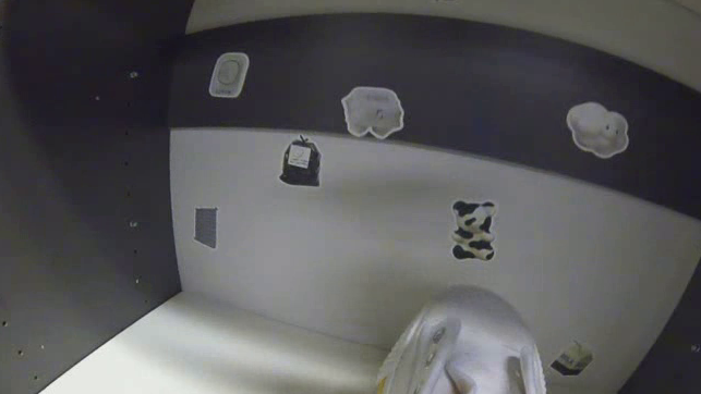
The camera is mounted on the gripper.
What depth would a depth sensor at the camera report for the spot at (593,297)? Use a full sentence.
Answer: In this image, the depth of the spot at (593,297) is roughly 20.8 centimetres.
Tell me: the spot at (560,238) or the spot at (107,273), which is nearer the camera? Use a full sentence.
Answer: For the spot at (560,238) versus the spot at (107,273), closer to the camera is the spot at (560,238).
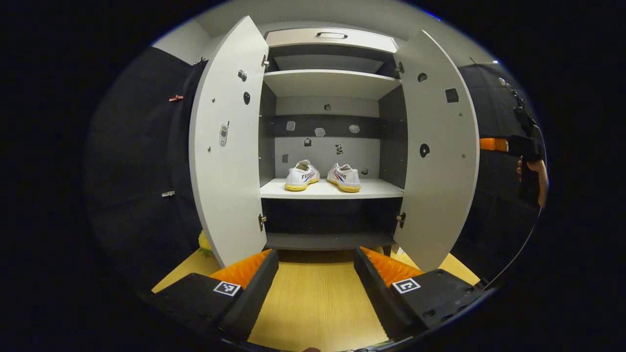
What depth would a depth sensor at the camera report for the shoe cabinet at (330,83)? Use a full sentence.
Answer: In this image, the depth of the shoe cabinet at (330,83) is roughly 49.0 centimetres.
Tell me: the spot at (298,226) or the spot at (199,143), which is nearer the camera? Use a full sentence.
Answer: For the spot at (298,226) versus the spot at (199,143), closer to the camera is the spot at (199,143).
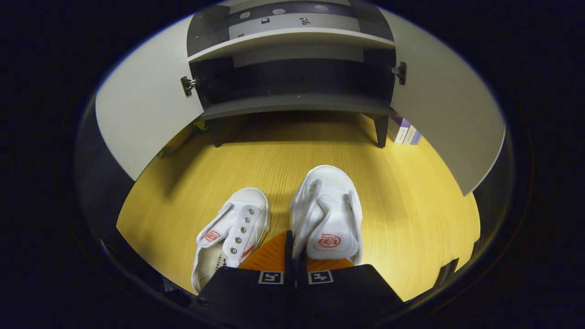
What depth would a depth sensor at the camera report for the desk at (411,219)? Use a full sentence.
Answer: In this image, the depth of the desk at (411,219) is roughly 19.0 centimetres.
Tell me: the spot at (413,190) or the spot at (396,120), which is nearer the camera? Use a full sentence.
Answer: For the spot at (413,190) versus the spot at (396,120), closer to the camera is the spot at (413,190).
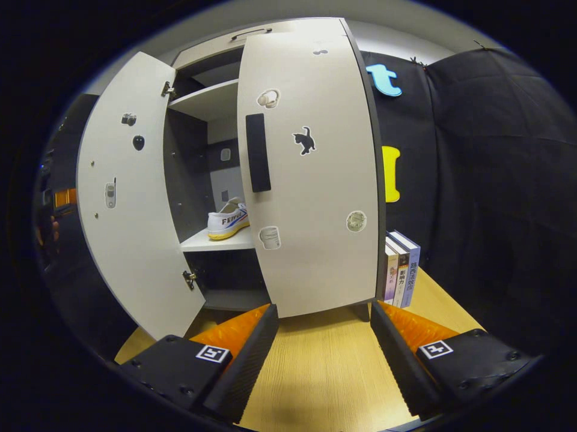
What depth would a depth sensor at the camera report for the black vertical handle at (258,153)? Use a full sentence.
Answer: In this image, the depth of the black vertical handle at (258,153) is roughly 30.7 centimetres.
Tell me: the spot at (354,267) or the spot at (178,177), which is nearer the camera? Use a full sentence.
Answer: For the spot at (354,267) versus the spot at (178,177), closer to the camera is the spot at (354,267).
